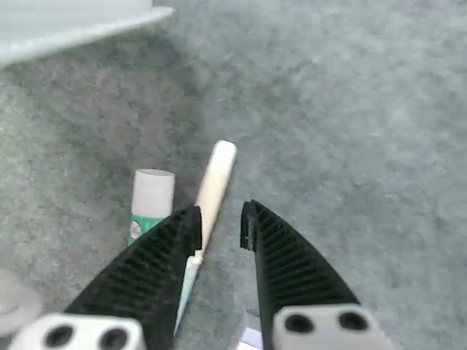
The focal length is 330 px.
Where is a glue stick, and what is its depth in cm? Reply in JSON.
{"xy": [152, 199], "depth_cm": 16.2}
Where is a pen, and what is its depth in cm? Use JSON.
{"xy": [217, 179], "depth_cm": 17.3}
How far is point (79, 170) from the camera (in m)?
0.178
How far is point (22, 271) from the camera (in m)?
0.184
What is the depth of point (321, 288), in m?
0.090
